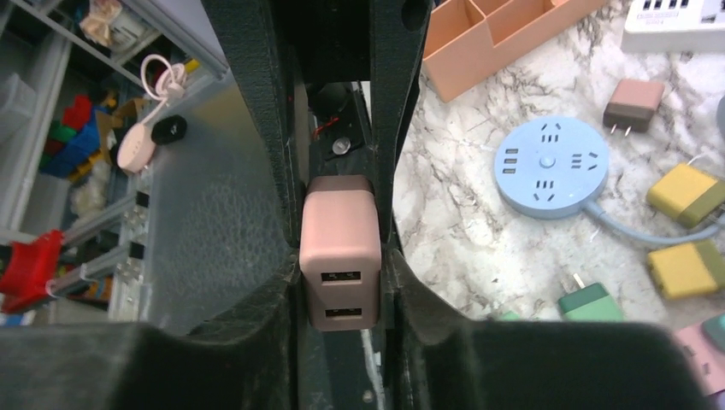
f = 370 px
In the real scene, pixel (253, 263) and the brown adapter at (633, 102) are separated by 52 cm, point to point.
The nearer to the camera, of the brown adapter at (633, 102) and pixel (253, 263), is the brown adapter at (633, 102).
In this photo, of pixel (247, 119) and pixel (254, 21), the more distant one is pixel (247, 119).
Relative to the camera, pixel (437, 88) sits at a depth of 48 cm.
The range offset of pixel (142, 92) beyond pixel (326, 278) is 224 cm.
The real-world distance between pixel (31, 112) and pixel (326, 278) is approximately 247 cm.
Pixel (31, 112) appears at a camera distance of 186 cm.
